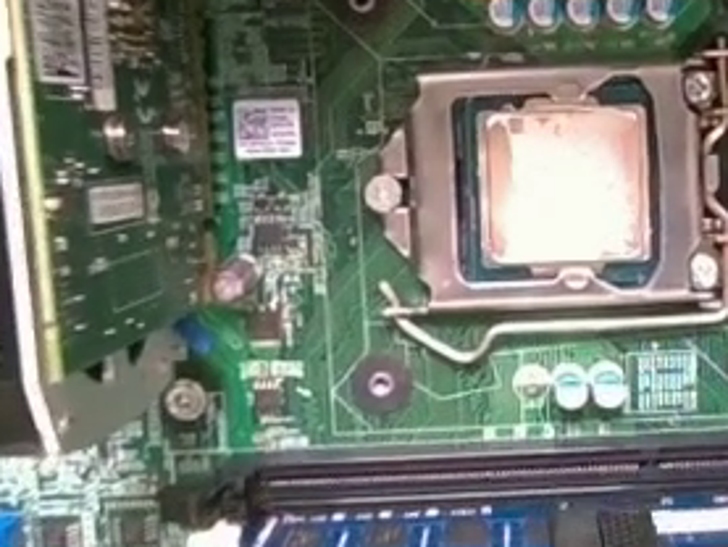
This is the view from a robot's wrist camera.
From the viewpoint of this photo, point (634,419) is 20.4 centimeters away.
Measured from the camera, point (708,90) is 19.3 centimeters away.
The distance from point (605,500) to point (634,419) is 1.8 centimeters.
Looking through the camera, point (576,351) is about 20.4 centimeters away.
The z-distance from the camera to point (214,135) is 20.8 centimeters.
